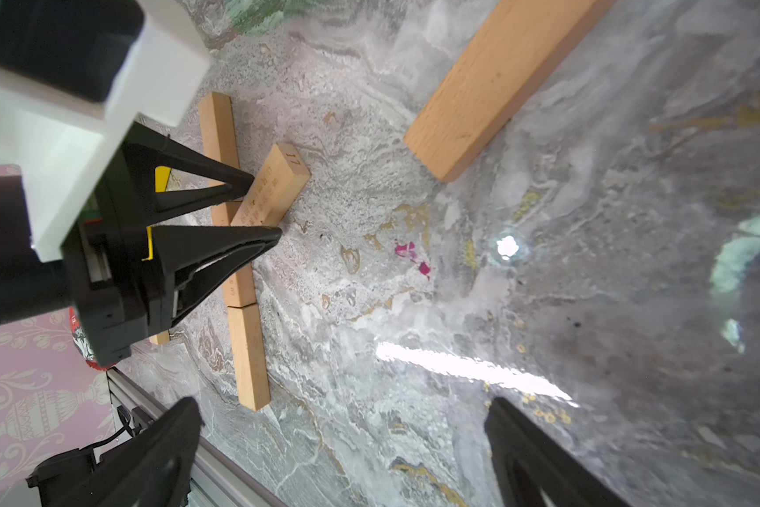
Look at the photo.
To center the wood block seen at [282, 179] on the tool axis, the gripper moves 3.5 centimetres to the left and 4.3 centimetres up.
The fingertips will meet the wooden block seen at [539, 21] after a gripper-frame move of 6.0 centimetres to the right, 10.5 centimetres up and 4.7 centimetres forward.
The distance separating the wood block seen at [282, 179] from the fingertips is 12.3 centimetres.
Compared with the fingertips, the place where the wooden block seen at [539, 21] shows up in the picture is higher.
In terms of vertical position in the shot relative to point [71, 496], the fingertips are further up.
